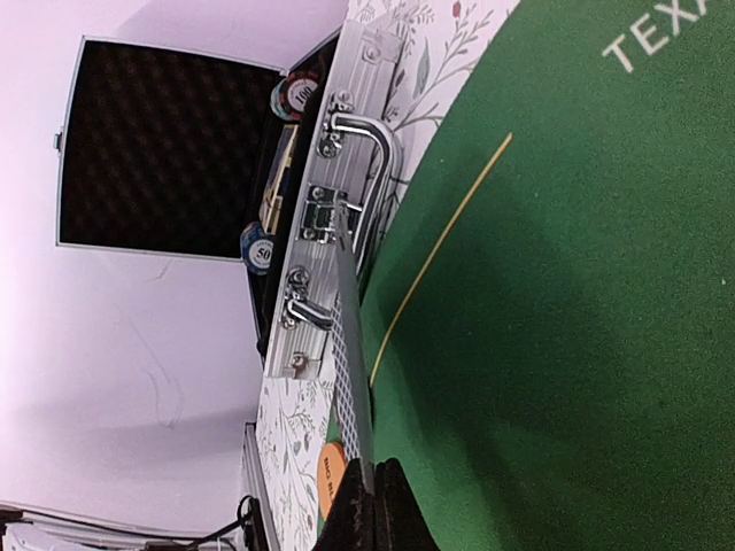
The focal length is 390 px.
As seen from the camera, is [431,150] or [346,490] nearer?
[346,490]

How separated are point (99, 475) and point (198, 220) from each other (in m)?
0.452

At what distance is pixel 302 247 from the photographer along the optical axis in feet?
0.660

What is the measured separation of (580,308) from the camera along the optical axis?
0.075 metres

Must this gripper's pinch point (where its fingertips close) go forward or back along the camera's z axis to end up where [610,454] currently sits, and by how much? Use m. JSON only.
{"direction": "back", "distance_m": 0.032}

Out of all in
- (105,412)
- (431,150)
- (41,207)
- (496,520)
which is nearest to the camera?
(496,520)

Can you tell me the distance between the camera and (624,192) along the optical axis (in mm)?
67

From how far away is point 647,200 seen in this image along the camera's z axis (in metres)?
0.062

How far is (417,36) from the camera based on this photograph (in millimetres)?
167

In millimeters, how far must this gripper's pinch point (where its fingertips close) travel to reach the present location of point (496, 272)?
63

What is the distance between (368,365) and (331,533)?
10.6 centimetres

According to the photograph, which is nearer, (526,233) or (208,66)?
(526,233)

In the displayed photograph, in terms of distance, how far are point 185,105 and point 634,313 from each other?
0.385m

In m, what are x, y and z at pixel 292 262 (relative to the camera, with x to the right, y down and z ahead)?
(-0.040, -0.006, 0.202)

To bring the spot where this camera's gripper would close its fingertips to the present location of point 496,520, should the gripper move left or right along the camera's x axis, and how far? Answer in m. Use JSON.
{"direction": "right", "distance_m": 0.032}

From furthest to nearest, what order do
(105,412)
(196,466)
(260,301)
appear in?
(196,466) → (105,412) → (260,301)

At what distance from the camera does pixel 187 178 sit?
35.0 cm

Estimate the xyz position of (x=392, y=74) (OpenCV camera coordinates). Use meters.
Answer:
(0.012, -0.105, 0.188)

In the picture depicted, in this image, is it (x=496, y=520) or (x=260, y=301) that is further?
(x=260, y=301)

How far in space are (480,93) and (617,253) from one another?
7.3cm

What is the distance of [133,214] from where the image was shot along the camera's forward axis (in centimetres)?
33.2

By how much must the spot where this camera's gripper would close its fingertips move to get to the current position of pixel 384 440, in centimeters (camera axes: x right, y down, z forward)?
(0.5, 1.4, 5.2)

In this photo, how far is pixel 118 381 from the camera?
0.422 meters

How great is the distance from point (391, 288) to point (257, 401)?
41.0cm

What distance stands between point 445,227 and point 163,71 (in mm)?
328

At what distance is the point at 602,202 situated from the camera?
0.238 ft

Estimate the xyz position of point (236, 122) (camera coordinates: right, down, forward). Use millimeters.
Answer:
(-132, -150, 353)
